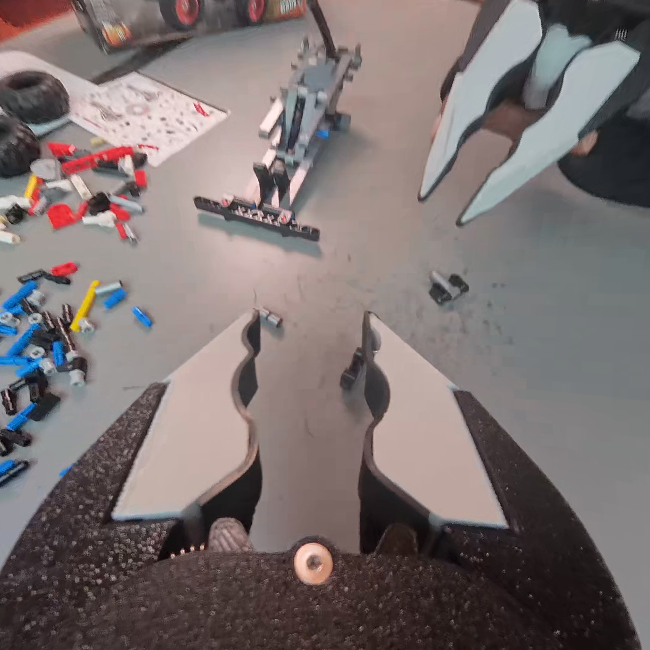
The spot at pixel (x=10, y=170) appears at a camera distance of 26.8 cm.
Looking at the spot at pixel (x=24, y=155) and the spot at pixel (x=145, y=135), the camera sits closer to the spot at pixel (x=24, y=155).
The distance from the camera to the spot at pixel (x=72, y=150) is 29.2 cm.
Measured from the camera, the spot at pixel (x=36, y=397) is 17.4 cm away.
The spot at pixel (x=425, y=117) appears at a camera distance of 36.6 cm.
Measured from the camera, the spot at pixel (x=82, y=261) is 23.6 cm away.
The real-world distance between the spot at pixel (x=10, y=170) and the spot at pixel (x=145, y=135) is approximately 11.3 cm.
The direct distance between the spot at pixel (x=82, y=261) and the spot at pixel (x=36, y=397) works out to 10.6 cm.
